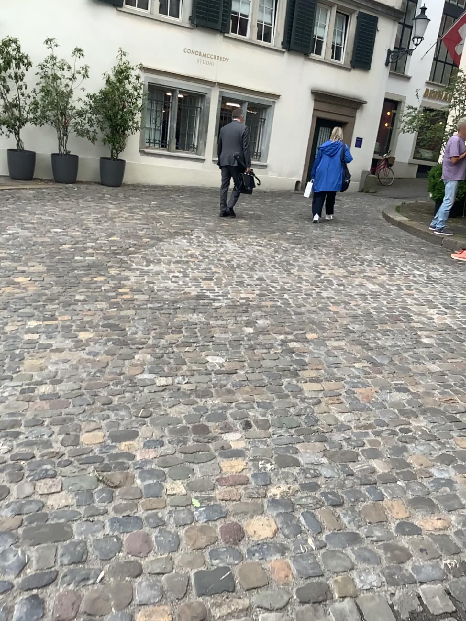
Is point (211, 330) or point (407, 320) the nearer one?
point (211, 330)

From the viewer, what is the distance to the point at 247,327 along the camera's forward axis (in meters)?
3.72

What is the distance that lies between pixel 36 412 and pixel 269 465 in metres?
1.13

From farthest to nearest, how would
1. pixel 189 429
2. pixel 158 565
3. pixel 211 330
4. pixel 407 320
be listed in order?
pixel 407 320 > pixel 211 330 > pixel 189 429 > pixel 158 565

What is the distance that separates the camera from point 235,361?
3160mm

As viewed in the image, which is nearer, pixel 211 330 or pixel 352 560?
pixel 352 560

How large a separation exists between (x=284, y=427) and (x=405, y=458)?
0.56 metres

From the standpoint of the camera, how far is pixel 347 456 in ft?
7.50

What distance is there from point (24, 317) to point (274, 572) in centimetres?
259

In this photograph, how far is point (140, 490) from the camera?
1.97 m

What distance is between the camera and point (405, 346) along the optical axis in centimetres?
361

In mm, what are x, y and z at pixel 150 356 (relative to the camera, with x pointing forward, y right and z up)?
(3133, -495, -321)

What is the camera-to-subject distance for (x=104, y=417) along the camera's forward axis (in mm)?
2445

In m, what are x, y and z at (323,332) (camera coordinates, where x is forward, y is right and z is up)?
(3.76, 0.66, -0.21)

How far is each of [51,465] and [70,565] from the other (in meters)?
0.53

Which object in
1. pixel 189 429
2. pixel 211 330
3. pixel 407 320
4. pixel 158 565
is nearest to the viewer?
pixel 158 565

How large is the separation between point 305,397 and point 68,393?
49.0 inches

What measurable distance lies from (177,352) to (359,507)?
1.58 metres

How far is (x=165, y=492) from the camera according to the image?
196 cm

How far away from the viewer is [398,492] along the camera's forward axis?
207 cm

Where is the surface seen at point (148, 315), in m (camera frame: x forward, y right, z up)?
(3.80, -0.62, -0.09)

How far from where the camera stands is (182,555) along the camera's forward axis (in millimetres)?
1684
